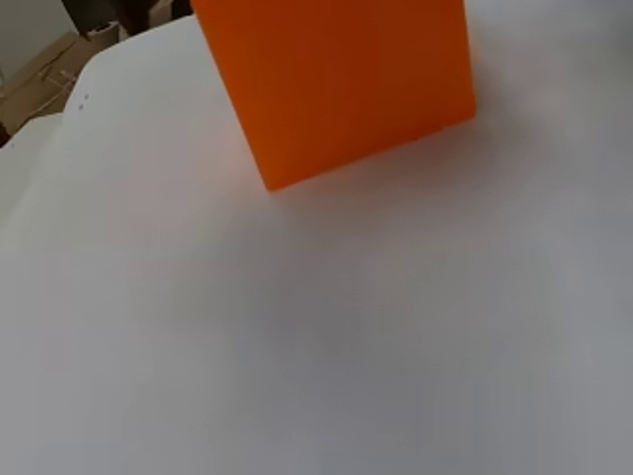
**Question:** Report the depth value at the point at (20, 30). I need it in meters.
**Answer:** 3.627 m

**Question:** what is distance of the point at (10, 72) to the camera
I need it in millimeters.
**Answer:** 3761 mm

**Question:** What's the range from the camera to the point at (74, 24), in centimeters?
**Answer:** 366.7 cm

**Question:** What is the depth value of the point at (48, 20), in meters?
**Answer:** 3.621 m

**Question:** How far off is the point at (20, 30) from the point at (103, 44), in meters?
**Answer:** 2.547 m

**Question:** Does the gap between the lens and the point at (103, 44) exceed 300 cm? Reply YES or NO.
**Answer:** NO

